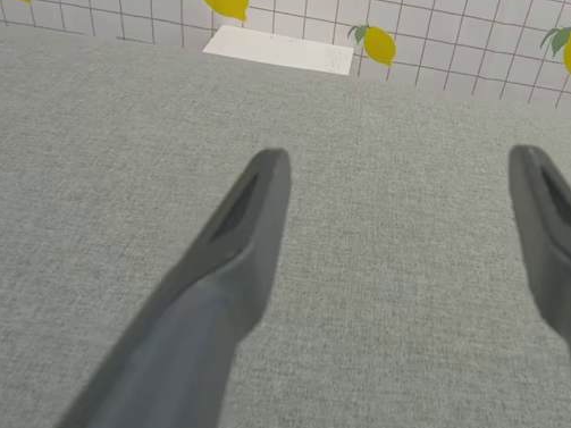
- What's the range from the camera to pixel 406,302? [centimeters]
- around 22.9 cm
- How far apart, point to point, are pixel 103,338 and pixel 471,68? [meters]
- around 0.766 m
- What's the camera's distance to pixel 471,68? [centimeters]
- around 83.9 cm
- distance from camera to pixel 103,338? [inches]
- around 8.5 in
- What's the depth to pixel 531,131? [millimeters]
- around 340 mm
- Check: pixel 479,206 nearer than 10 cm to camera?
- no
